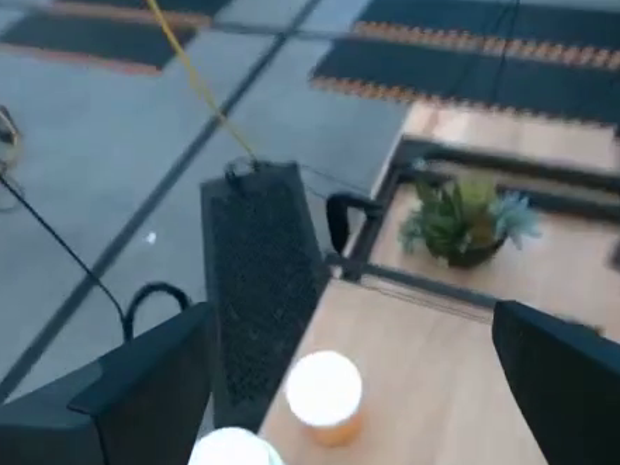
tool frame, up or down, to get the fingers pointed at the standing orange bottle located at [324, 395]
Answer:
Down.
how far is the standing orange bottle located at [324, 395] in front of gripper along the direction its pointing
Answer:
12.4 cm.
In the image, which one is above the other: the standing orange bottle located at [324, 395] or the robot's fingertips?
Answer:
The robot's fingertips.
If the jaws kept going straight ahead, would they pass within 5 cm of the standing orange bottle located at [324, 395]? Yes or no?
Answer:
No.
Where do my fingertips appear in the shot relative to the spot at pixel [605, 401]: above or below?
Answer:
Above.
